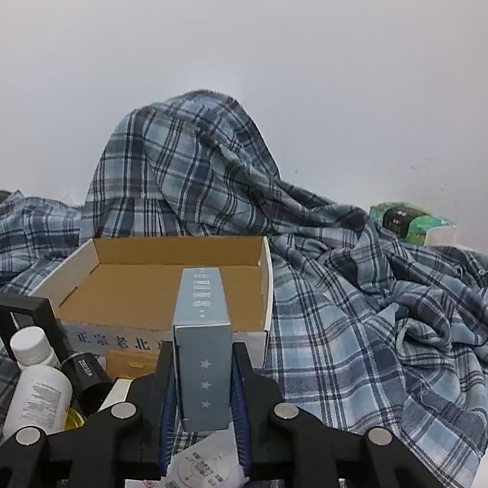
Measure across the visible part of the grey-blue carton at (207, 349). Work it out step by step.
True size ≈ 1.8 cm
Edge pixels: (176, 351), (232, 348)
Size in the image = √((232 - 176)² + (351 - 348)²) = 56 px
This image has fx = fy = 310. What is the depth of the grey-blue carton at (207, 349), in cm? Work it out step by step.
Distance = focal length × true size / size in the image = 310 × 1.8 / 56 = 10.0 cm
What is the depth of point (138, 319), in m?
0.320
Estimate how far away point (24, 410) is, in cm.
15.7
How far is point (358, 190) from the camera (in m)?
0.524
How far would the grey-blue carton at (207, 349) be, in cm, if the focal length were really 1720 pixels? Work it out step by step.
Distance = focal length × true size / size in the image = 1720 × 1.8 / 56 = 55.3 cm
